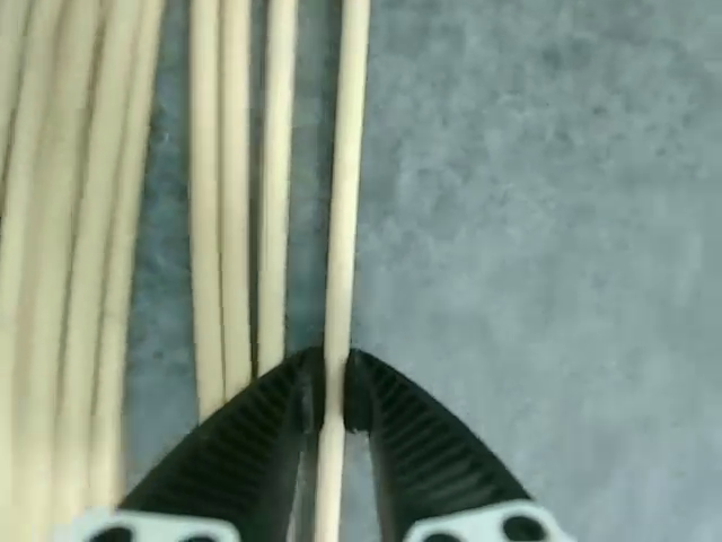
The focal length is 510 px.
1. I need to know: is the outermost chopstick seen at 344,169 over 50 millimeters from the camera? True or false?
true
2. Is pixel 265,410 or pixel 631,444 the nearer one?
pixel 265,410
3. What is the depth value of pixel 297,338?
117 millimeters
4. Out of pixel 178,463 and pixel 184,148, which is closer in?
pixel 178,463
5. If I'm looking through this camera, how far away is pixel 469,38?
113 millimeters
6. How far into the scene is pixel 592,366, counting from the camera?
134 millimeters
